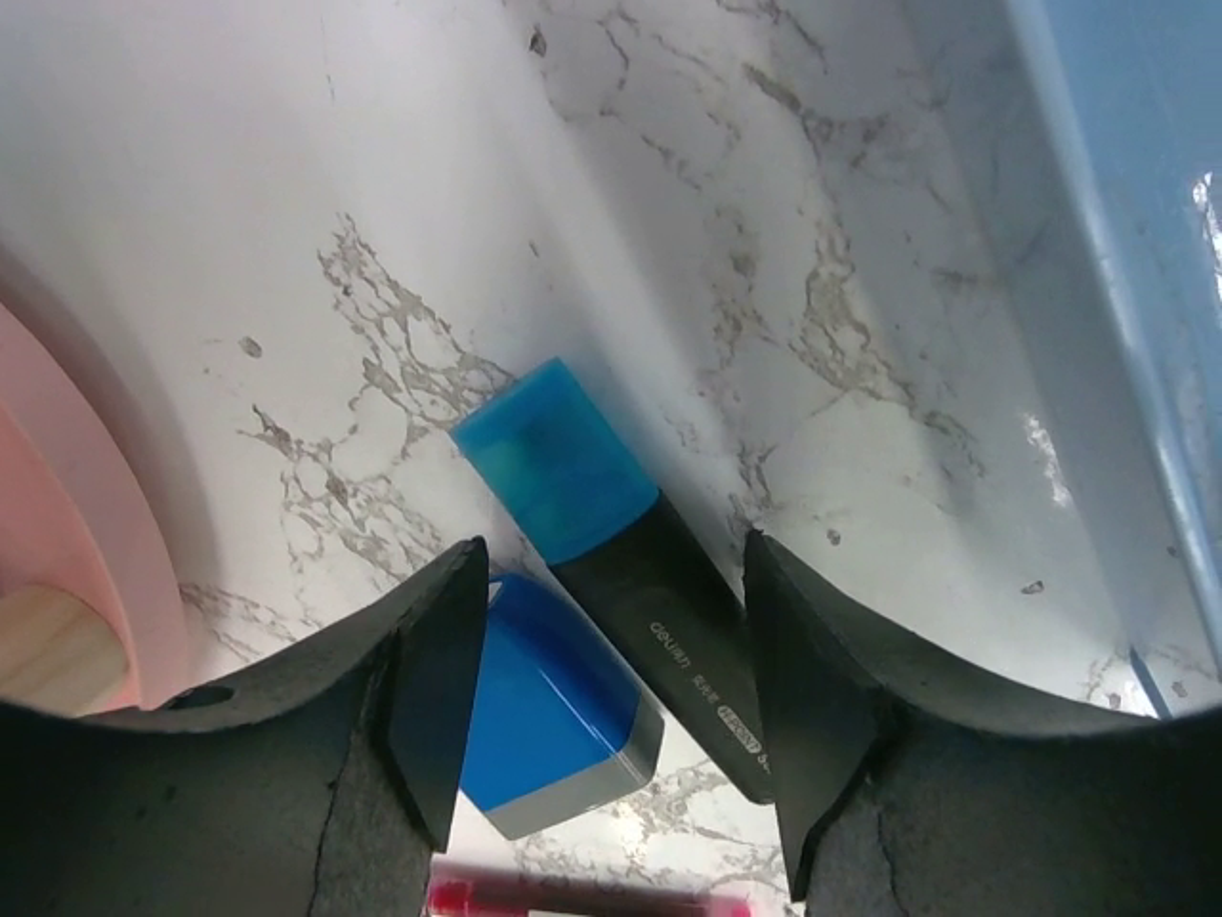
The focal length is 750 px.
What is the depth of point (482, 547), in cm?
14.5
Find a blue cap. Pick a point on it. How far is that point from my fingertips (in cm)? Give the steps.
Where the fingertips would meet: pixel (613, 555), depth ≈ 14.9 cm
Blue cap: pixel (541, 444), depth ≈ 13.4 cm
Ahead = object depth − fingertip depth = 13.4 − 14.9 = -1.5 cm
Right of the fingertips ≈ -1.3 cm
Down from the fingertips ≈ -2.2 cm
Total distance = √(ahead² + right² + down²) = √((-1.5)² + (-1.3)² + (-2.2)²) = 3.0 cm
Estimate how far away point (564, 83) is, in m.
0.124
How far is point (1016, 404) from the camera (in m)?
0.130
